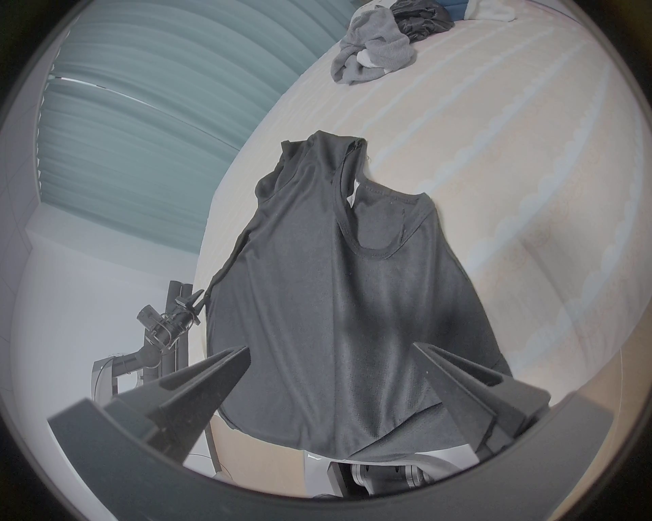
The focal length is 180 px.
### distance camera pixel [172, 229]
Options: 46.8 cm | 175.1 cm | 90.5 cm | 24.2 cm
175.1 cm

### Tell me how far into the scene pixel [308, 353] sits, measured from the camera.
Options: 18.5 cm | 9.5 cm
18.5 cm

### Based on this photo, what's the distance between pixel [452, 338] and pixel [172, 229]?
Options: 123.1 cm | 561.9 cm | 263.0 cm | 1200.7 cm
263.0 cm

### what is distance of pixel [424, 284] to the camera
Options: 5.7 cm | 12.4 cm | 1.2 cm | 2.6 cm
12.4 cm

### Does pixel [410, 340] lie beyond 9.2 cm of the camera?
Options: Yes | No
Yes

### What is the depth value of pixel [452, 338]?
Options: 5.3 cm | 18.4 cm | 9.9 cm | 34.1 cm
9.9 cm

### pixel [317, 161] vs pixel [287, 413], which is further away
Options: pixel [317, 161] | pixel [287, 413]
pixel [317, 161]

